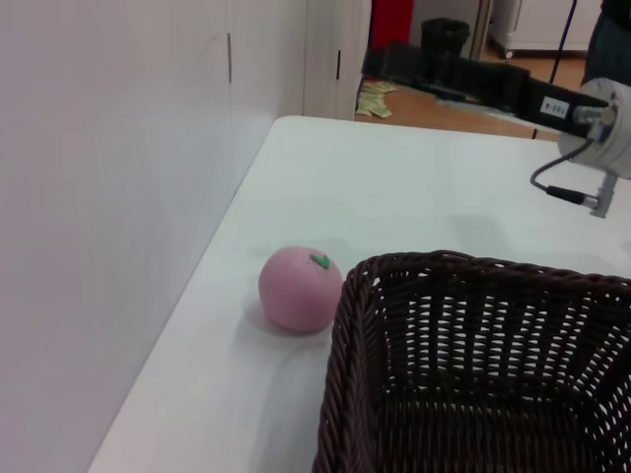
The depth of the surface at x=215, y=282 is 0.48 m.
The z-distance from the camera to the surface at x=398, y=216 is 0.59 m.
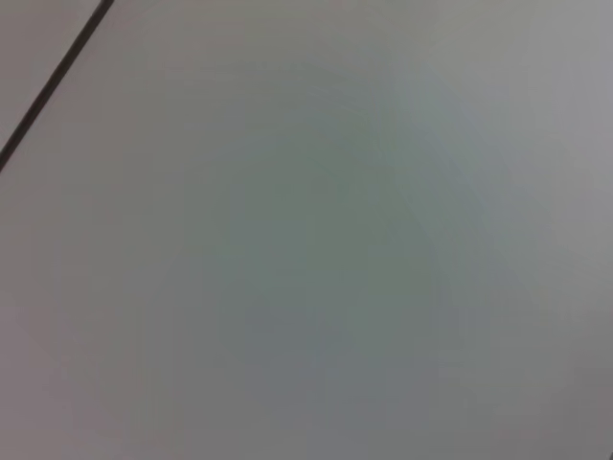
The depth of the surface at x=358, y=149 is 0.30 m.
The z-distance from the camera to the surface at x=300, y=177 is 0.29 m.
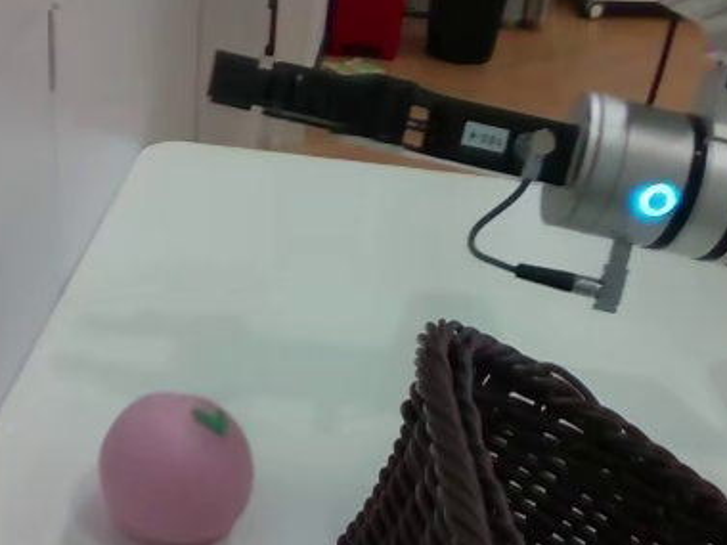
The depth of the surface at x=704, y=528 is 0.39 m.
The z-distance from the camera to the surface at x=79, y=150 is 0.62 m.
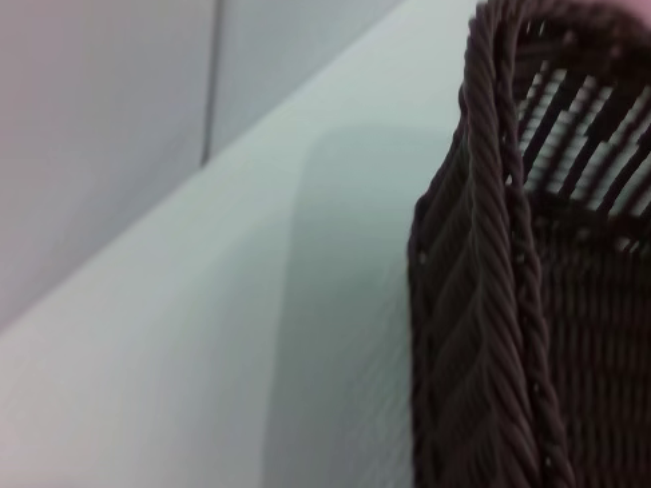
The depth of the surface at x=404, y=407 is 0.32 m.
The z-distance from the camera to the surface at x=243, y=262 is 0.35 m.
